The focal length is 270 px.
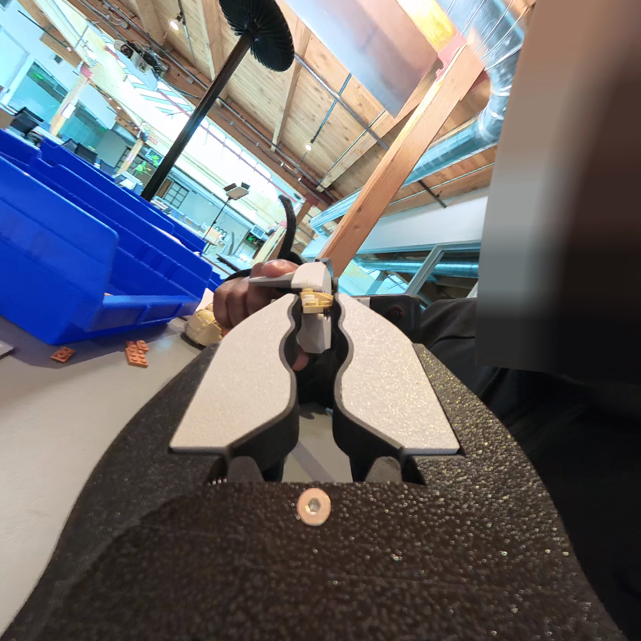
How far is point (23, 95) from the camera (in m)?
4.714

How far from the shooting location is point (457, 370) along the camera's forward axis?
325mm

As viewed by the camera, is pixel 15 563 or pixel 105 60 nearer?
pixel 15 563

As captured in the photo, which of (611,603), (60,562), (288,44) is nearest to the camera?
(60,562)

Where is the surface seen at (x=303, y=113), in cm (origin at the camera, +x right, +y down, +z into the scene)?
(-27.7, -330.6, 438.8)

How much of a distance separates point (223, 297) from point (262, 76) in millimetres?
5428

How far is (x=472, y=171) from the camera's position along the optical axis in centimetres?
329.9

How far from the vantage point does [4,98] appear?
14.698 ft

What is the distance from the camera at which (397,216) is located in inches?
186.05

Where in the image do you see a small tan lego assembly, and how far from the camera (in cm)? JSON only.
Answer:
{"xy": [315, 303], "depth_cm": 13.4}

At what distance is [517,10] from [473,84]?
0.528 m

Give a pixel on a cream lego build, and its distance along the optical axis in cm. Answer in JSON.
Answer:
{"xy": [203, 325], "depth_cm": 37.1}

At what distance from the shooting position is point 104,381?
8.29 inches

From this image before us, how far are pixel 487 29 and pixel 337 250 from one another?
4.334ft

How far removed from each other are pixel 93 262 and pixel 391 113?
2.248 metres

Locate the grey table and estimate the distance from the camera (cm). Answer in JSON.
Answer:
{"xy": [44, 435], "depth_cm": 14.6}

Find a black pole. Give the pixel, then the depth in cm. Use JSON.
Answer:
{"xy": [195, 123], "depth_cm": 128.5}

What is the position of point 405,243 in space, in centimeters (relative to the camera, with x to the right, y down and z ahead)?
(122.7, -110.4, 395.8)

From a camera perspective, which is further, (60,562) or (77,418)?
(77,418)

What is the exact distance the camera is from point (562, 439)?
0.707 feet

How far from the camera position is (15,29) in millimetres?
4508
